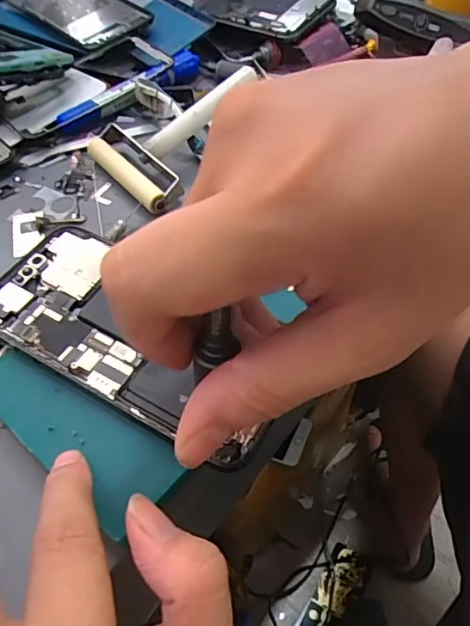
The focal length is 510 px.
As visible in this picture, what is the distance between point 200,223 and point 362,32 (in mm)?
448

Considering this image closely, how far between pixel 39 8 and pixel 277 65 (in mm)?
241

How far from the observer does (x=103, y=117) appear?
39.3 centimetres

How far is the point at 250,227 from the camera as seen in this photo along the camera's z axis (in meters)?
0.110

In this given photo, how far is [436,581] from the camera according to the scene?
0.838m

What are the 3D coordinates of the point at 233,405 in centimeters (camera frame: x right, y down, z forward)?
(0.0, 2.7, 14.8)

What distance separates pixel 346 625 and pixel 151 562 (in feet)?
2.505

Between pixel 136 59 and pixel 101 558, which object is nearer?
pixel 101 558

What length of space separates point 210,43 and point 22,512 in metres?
0.406

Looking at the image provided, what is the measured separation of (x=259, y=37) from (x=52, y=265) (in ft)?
0.943

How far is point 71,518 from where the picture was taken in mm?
166

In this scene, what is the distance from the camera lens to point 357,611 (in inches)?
31.12

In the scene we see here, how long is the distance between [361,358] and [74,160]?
0.297 meters

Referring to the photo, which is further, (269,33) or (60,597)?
(269,33)

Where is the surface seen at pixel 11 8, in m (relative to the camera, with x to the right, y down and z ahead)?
(-0.219, -0.299, 0.484)

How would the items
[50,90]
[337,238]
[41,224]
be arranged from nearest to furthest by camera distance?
[337,238] < [41,224] < [50,90]

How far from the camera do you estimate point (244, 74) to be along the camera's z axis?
0.354 metres

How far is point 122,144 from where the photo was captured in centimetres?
36.9

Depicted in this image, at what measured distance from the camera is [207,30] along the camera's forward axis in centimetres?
43.9

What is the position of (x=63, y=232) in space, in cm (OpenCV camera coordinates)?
(-9.7, -4.6, 28.4)

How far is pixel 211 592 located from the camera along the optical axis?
16.0cm

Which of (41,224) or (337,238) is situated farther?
(41,224)

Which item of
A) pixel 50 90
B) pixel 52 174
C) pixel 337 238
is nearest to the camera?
pixel 337 238
